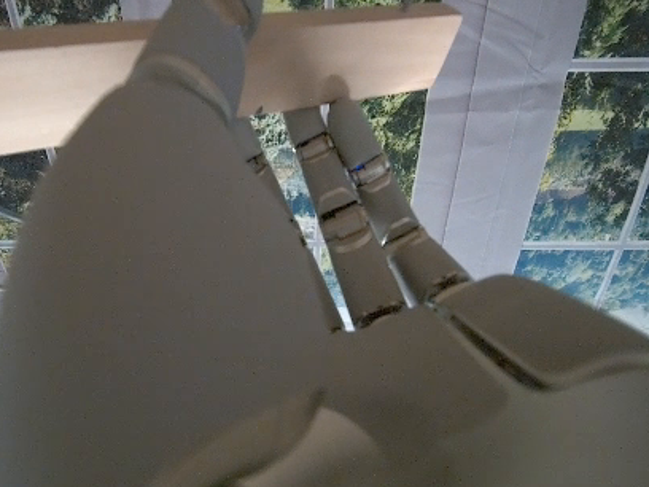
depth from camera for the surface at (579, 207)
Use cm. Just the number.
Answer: 51.6
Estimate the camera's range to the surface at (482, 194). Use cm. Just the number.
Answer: 49.1
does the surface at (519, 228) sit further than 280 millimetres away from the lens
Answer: yes
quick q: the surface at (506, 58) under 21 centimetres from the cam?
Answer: no
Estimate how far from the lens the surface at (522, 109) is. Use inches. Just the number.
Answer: 18.0
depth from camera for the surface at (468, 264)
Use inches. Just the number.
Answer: 20.9
